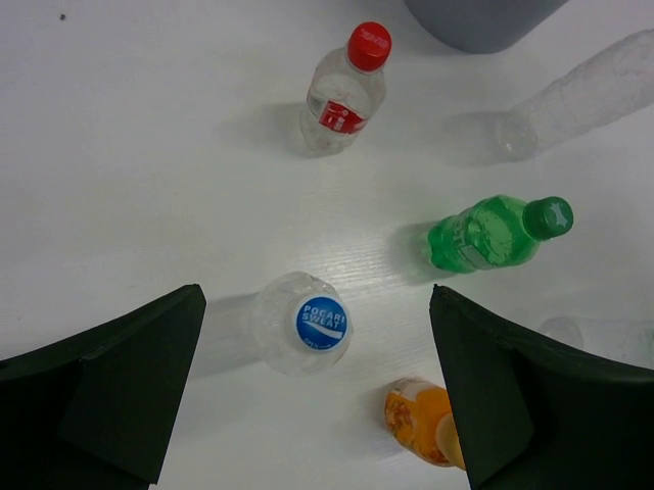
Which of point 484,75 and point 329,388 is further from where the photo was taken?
point 484,75

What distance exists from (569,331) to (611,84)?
0.880ft

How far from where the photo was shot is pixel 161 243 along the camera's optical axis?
376 mm

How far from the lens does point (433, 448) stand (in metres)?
0.32

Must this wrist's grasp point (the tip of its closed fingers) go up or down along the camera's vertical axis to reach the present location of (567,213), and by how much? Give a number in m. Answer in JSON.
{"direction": "up", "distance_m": 0.042}

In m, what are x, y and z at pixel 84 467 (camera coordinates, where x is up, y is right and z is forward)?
(-0.045, -0.050, 0.080)

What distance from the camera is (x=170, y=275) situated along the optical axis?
37.3cm

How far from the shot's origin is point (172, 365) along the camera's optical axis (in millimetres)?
122

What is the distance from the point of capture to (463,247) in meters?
0.36

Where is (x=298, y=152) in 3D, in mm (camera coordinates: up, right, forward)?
(97, -34, 420)

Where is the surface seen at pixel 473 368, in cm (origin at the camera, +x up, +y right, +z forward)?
(-3.2, 3.7, 10.4)

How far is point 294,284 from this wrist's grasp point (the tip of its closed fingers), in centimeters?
8.0

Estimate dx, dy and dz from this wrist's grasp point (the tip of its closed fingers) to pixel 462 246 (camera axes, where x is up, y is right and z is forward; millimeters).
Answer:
(18, 125, 210)

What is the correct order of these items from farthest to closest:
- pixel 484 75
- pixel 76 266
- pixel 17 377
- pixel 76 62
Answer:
1. pixel 484 75
2. pixel 76 62
3. pixel 76 266
4. pixel 17 377

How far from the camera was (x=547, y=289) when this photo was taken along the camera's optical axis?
0.46m

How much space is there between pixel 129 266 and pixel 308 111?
0.22 metres

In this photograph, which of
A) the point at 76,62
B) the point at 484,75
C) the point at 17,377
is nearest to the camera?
the point at 17,377

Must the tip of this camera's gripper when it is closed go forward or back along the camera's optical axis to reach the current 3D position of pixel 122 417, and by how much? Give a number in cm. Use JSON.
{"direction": "back", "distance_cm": 5.5}

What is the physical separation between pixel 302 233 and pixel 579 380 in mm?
355

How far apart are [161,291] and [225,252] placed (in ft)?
0.22

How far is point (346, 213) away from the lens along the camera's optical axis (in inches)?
16.58

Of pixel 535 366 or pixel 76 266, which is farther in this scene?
pixel 76 266

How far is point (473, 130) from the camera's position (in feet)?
1.55

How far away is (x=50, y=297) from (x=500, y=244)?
0.39 m

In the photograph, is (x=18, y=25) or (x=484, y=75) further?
(x=484, y=75)

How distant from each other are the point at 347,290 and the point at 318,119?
0.17 m

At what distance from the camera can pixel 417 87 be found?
46.4cm
